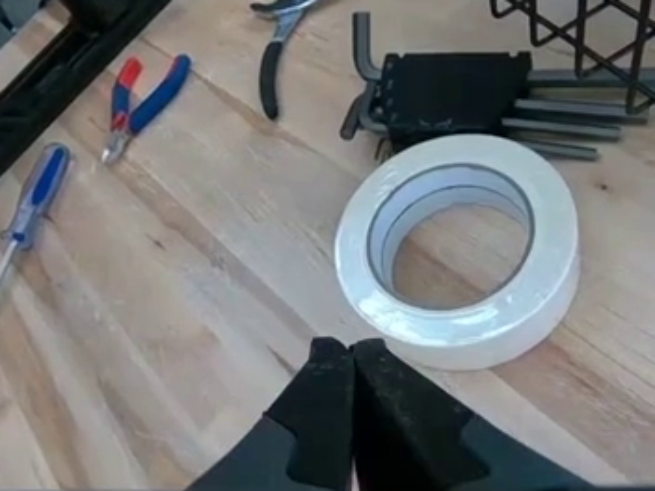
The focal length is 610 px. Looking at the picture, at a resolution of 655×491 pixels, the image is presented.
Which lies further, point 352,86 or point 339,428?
point 352,86

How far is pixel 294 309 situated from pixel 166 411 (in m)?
0.10

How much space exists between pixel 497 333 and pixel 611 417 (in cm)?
6.1

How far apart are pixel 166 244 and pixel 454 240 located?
0.20m

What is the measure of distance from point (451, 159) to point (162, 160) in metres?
0.24

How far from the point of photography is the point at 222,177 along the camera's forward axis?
426 millimetres

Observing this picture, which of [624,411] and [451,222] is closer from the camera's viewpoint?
[624,411]

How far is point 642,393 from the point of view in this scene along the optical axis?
264mm

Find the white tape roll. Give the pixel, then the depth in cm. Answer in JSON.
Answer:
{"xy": [456, 250], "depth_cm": 33.0}

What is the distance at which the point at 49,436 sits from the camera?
14.76 inches

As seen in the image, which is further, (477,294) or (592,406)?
(477,294)

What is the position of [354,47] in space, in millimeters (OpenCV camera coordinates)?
(18, -139, 427)

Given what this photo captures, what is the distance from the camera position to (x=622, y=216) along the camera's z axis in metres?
0.30

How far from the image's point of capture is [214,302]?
0.38 metres

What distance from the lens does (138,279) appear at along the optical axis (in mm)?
410

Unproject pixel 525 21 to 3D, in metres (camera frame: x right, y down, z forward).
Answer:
(0.124, -0.141, 0.388)

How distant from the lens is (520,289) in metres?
0.27

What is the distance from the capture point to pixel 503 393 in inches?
11.22
